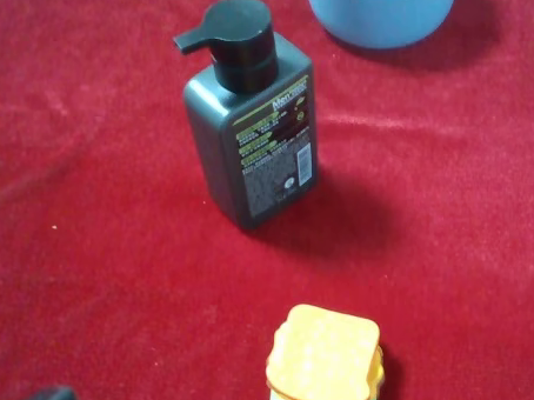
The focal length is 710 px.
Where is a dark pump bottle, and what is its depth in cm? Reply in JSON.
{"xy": [248, 131], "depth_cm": 35.2}
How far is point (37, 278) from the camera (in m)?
0.40
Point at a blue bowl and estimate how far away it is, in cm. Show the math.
Pixel: (385, 1)
Endpoints: (312, 7), (451, 7)
Size in the image = 451 - 312 = 139 px
Real size ≈ 9.5 cm
Distance from the camera = focal length × real size / size in the image = 710 × 9.5 / 139 = 48.5 cm
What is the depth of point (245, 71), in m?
0.33
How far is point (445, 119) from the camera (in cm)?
46.3
